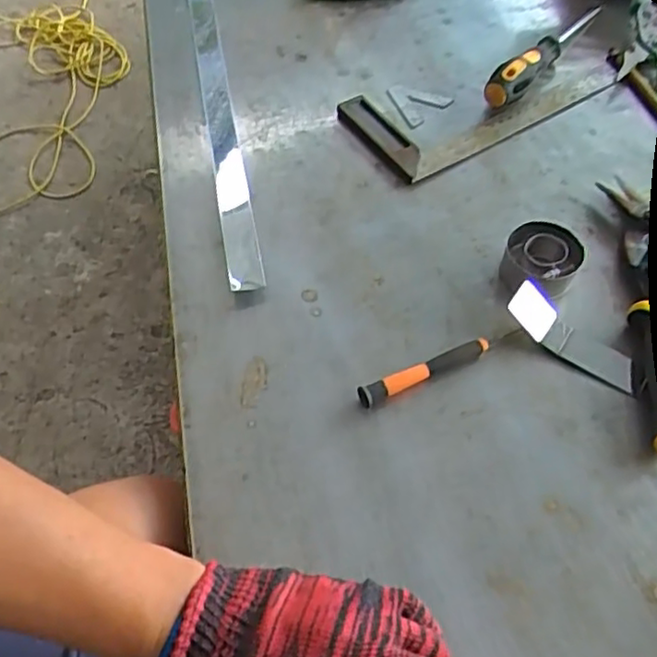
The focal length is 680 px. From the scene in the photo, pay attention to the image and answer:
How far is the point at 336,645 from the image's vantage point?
0.305 metres

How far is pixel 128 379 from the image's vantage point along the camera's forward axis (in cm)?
133.4

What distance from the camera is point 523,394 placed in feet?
1.492

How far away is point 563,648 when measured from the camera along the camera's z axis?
0.367m

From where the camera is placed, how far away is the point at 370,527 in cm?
41.1

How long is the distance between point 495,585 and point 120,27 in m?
2.288

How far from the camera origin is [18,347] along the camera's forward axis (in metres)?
1.382

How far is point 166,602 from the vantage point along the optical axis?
1.076ft

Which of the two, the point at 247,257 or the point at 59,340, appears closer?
the point at 247,257

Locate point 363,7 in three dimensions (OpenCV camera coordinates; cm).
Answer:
(3.8, -34.9, 74.0)

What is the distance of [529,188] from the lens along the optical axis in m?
0.565

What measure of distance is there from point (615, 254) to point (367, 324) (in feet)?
0.665

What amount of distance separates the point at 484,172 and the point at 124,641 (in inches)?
17.56

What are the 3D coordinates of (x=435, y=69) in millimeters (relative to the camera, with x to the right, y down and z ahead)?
(104, -252, 662)

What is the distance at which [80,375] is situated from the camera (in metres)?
1.333

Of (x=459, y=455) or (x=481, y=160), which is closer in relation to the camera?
(x=459, y=455)

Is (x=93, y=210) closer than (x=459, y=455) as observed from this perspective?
No

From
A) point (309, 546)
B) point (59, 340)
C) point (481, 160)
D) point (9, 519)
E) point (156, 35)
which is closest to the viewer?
point (9, 519)

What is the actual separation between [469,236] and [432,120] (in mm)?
147

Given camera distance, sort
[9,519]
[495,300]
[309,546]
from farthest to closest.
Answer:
[495,300]
[309,546]
[9,519]

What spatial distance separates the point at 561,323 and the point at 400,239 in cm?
13.8

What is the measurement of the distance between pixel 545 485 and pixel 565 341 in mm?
108

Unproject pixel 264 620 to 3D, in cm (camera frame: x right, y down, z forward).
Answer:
(-3.0, 13.8, 32.1)
